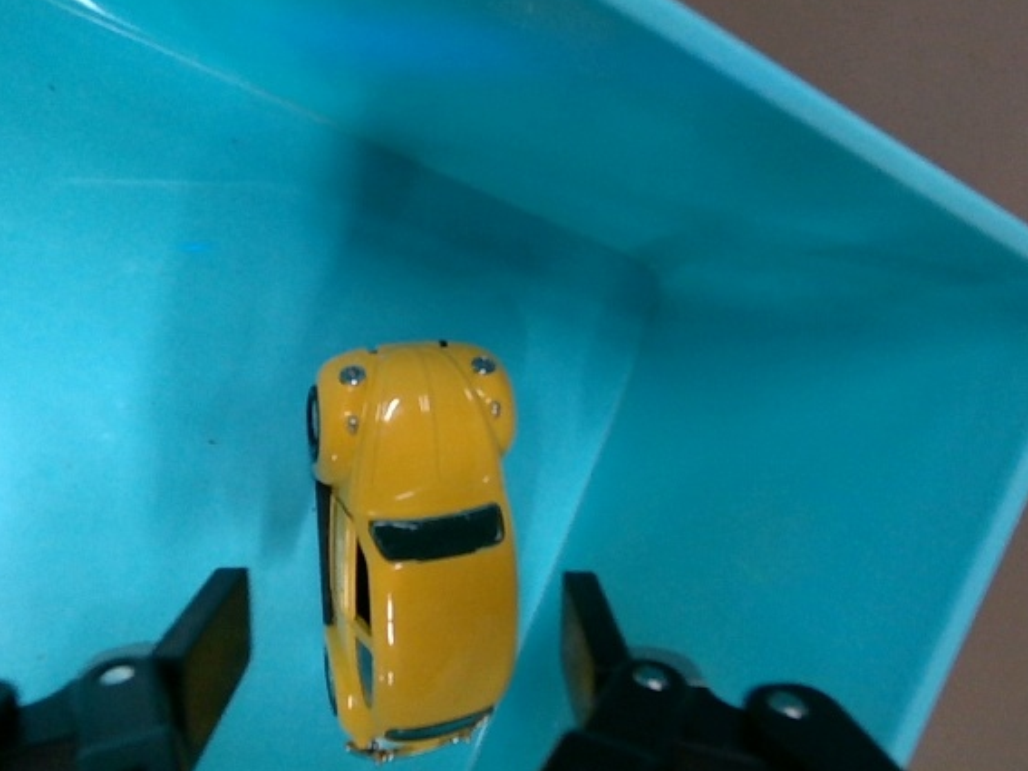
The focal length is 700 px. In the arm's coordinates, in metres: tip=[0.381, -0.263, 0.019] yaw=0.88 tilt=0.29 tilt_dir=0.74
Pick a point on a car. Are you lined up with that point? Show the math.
Car: at (419, 541)
Spot straight below the gripper: (411, 601)
Error right in the picture ≈ 0.000 m
Error up in the picture ≈ 0.018 m
Picture right, in the arm's axes = (cos(yaw), sin(yaw)) = (cos(0.88), sin(0.88)) = (0.637, 0.771)
Picture up, in the arm's axes = (-sin(yaw), cos(yaw)) = (-0.771, 0.637)
Move = error right × picture right + error up × picture up = 0.000 × (0.637, 0.771) + 0.018 × (-0.771, 0.637) = (-0.014, 0.011) m
New position = tip + move = (0.381, -0.263) + (-0.014, 0.011) = (0.367, -0.252) m
Length of the move = √((-0.014)² + 0.011²) = 0.018 m
Lined up (within 0.02 m)? 0.018 < 0.02, so yes
